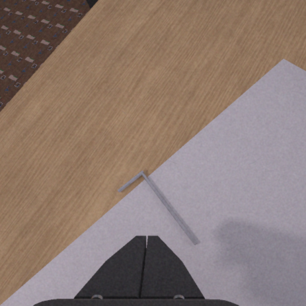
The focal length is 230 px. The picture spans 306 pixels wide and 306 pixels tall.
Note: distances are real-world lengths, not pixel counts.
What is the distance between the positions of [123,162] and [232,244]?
0.128m

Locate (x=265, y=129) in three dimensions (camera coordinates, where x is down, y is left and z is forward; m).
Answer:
(-0.022, -0.107, 0.216)

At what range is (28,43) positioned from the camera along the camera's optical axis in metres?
2.042

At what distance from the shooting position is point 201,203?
20.4 cm

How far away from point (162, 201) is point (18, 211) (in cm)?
15.6

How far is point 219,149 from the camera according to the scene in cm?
22.0

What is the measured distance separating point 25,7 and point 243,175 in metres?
2.850

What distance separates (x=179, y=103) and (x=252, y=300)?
0.190m

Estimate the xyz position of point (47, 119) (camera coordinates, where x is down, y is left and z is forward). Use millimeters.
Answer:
(-41, 130, 295)

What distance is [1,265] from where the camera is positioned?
23.3cm

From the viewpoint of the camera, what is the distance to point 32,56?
195.7cm

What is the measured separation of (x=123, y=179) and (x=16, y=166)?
0.136 m

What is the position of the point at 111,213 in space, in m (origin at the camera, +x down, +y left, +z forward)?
(0.057, 0.039, 0.223)

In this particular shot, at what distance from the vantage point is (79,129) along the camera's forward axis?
27.6 centimetres

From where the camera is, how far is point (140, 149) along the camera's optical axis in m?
0.244

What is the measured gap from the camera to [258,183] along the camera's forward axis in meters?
0.198

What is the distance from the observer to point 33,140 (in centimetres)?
28.8
